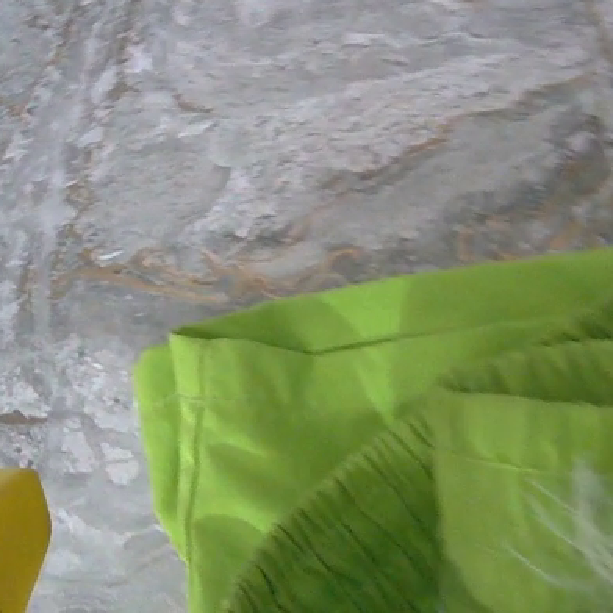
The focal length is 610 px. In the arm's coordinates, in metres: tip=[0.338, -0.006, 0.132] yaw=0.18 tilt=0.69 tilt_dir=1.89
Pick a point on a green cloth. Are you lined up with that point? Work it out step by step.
Green cloth: pixel (466, 418)
Going straight down, the gripper lands at: (380, 458)
Gap right in the picture ≈ 0.021 m
Gap up in the picture ≈ 0.010 m
Picture right, in the arm's axes = (cos(yaw), sin(yaw)) = (cos(0.18), sin(0.18)) = (0.984, 0.179)
Picture up, in the arm's axes = (-sin(yaw), cos(yaw)) = (-0.179, 0.984)
Move = gap right × picture right + gap up × picture up = 0.021 × (0.984, 0.179) + 0.010 × (-0.179, 0.984) = (0.019, 0.014) m
Goal = tip + move = (0.338, -0.006) + (0.019, 0.014) = (0.357, 0.008) m
Distance to move = √(0.019² + 0.014²) = 0.024 m
Lined up (within 0.02 m)? 0.024 ≥ 0.02, so no
